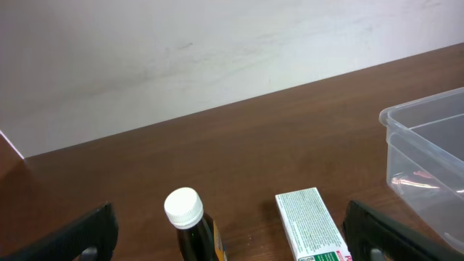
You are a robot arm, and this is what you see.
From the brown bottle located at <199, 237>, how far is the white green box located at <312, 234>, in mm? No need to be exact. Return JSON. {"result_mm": 121}
